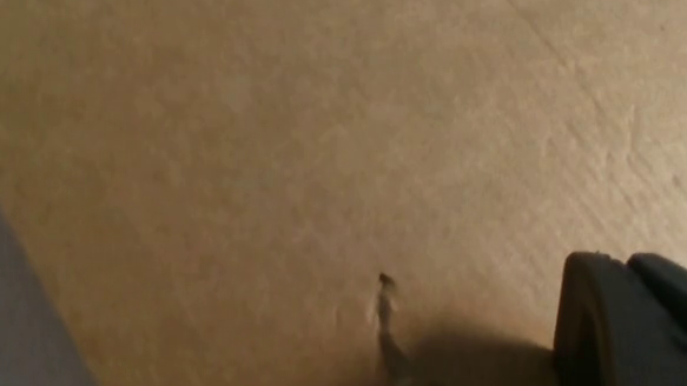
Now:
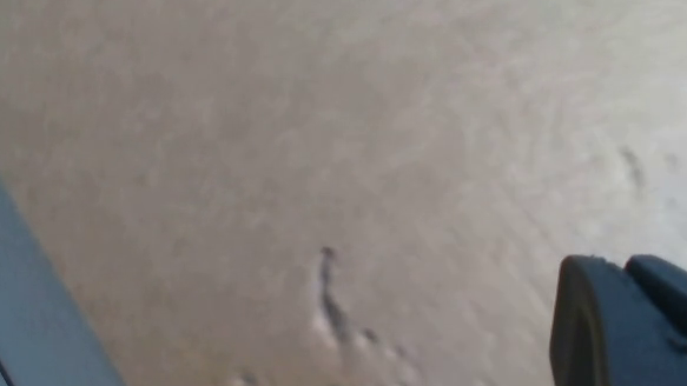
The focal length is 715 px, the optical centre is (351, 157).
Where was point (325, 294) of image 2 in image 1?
[384, 335]
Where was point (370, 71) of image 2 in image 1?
[429, 61]
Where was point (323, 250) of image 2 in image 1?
[381, 277]
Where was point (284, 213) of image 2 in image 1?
[333, 230]
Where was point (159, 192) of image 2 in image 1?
[180, 196]
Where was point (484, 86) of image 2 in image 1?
[556, 87]
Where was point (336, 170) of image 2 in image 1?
[393, 178]
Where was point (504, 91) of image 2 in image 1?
[577, 94]
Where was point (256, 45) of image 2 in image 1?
[297, 20]
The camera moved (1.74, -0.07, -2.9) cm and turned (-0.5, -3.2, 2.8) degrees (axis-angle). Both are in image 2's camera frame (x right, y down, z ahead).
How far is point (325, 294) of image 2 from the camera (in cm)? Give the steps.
In image 1: (384, 335)
Lens distortion: small
With the camera's turn undone = (384, 335) rotated by (0.5, 3.2, -2.8) degrees = (433, 326)
Disparity in x = 433 - 325 = 108 px
Pixels from centre = 433 - 351 = 82 px
Depth = (focal length × move right - pixels from centre × move ahead) / disparity = (715 × 1.74 - 82 × (-2.9)) / 108 = (1244.1 - (-237.8)) / 108 = 1481.9 / 108 = 13.7 cm
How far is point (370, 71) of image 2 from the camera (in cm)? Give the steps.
In image 1: (429, 61)
Lens distortion: small
With the camera's turn undone = (429, 61) rotated by (0.5, 3.2, -2.8) degrees = (465, 49)
Disparity in x = 465 - 370 = 95 px
Pixels from centre = 465 - 351 = 114 px
Depth = (focal length × move right - pixels from centre × move ahead) / disparity = (715 × 1.74 - 114 × (-2.9)) / 95 = (1244.1 - (-330.6)) / 95 = 1574.7 / 95 = 16.6 cm
